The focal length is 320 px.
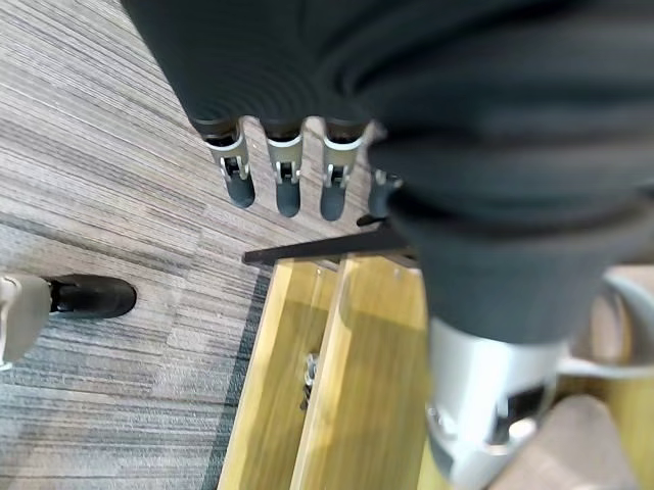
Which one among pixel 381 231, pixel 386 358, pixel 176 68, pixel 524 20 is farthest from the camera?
pixel 386 358

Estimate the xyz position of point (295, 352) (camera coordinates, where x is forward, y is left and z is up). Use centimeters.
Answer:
(54.4, 6.5, -15.0)

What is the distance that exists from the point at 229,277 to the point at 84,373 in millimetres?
254

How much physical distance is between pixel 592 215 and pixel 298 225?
64.6cm

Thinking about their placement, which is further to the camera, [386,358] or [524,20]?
[386,358]

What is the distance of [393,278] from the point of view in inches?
16.57

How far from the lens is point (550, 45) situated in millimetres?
35

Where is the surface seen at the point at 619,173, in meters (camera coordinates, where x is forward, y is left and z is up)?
(0.041, -0.037, 0.012)

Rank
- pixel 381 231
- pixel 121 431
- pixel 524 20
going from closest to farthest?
pixel 524 20 < pixel 381 231 < pixel 121 431

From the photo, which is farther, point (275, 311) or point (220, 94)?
point (275, 311)

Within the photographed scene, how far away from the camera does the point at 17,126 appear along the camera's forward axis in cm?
44.1

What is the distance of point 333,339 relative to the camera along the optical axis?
37.5 centimetres

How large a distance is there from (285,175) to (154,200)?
454 mm

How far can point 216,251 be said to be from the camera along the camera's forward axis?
578 mm

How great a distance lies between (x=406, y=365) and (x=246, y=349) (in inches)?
12.48

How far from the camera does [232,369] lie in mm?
592

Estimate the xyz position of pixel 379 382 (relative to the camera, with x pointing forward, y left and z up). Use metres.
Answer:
(0.411, -0.059, -0.151)

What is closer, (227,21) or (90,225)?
(227,21)

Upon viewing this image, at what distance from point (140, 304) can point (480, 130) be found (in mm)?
583

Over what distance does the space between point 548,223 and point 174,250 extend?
0.582m

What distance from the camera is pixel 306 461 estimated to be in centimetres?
35.6

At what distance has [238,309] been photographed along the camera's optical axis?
0.599 metres

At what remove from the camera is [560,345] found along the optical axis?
0.180ft
